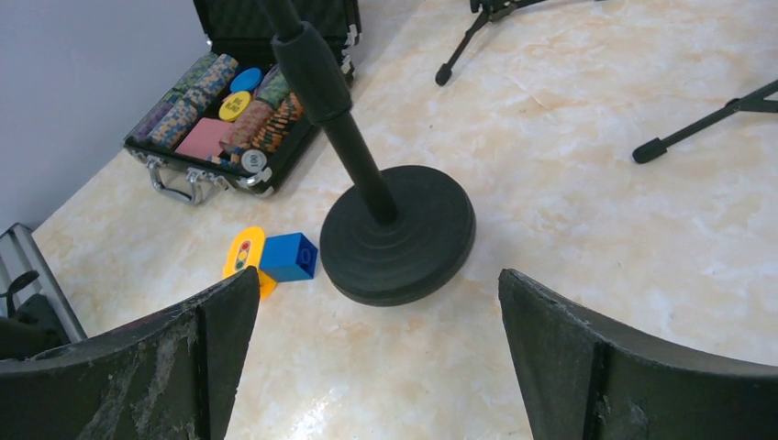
Query: Check the distance from my fingertips to the small tripod seen at (752, 103). Answer in centimeters. Number only.
Result: 30.2
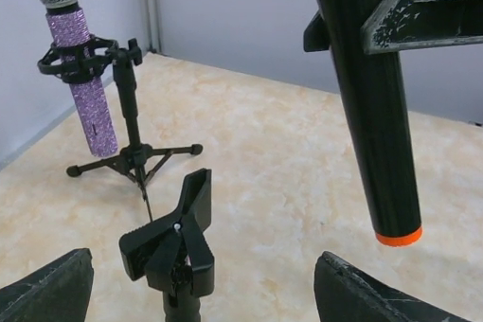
Query: Check the distance from my fingertips to the small tripod seen at (84, 64). Answer in centimeters. Number only.
Result: 37.7
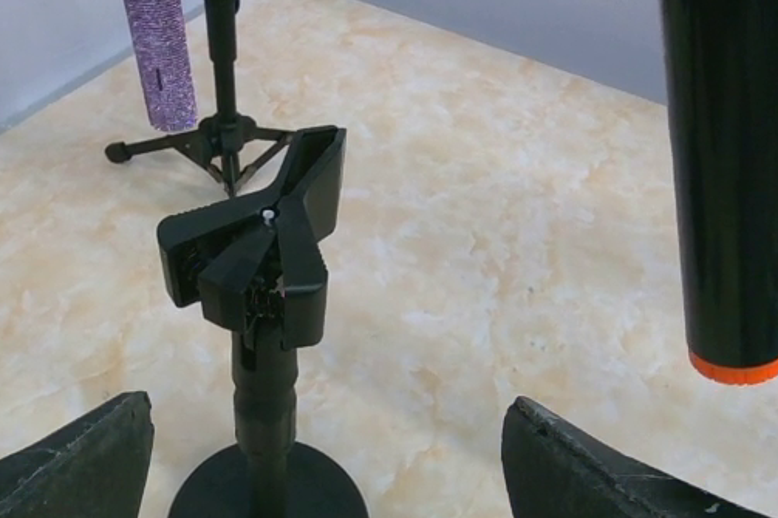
Query: Check the distance from my fingertips to the glitter-purple microphone seen at (166, 48). Answer in centimeters. Number only.
Result: 40.6
